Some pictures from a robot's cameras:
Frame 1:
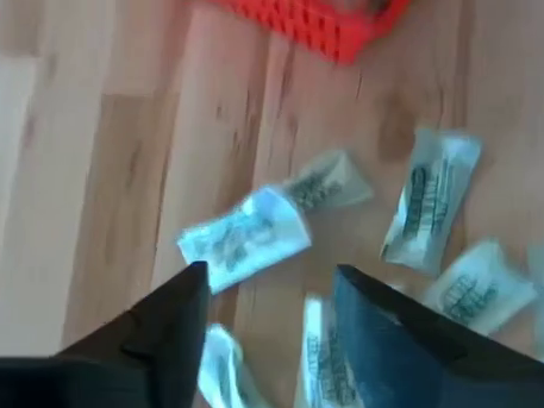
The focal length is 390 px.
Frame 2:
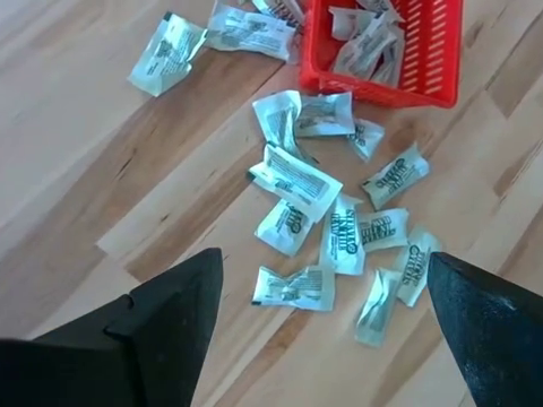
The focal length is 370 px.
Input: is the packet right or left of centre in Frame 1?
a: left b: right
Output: b: right
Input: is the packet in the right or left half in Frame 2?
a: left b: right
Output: b: right
